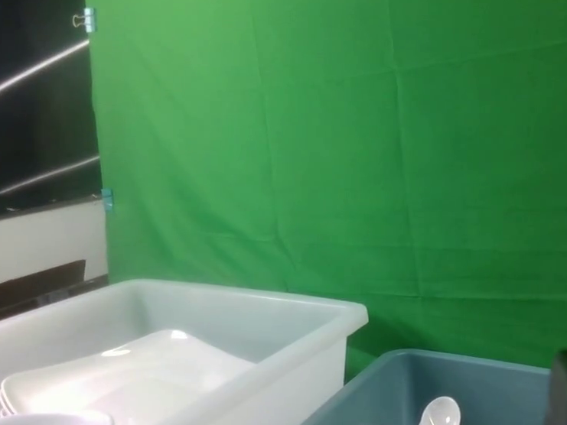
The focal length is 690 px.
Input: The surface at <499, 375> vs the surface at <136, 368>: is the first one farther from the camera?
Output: No.
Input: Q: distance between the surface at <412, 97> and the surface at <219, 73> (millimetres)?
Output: 274 mm.
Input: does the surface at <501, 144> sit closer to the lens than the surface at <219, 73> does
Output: Yes.
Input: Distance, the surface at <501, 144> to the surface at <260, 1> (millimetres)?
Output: 341 mm.
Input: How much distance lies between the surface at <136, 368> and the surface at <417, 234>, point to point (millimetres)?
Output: 379 mm.
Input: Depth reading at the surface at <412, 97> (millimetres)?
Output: 738 mm.
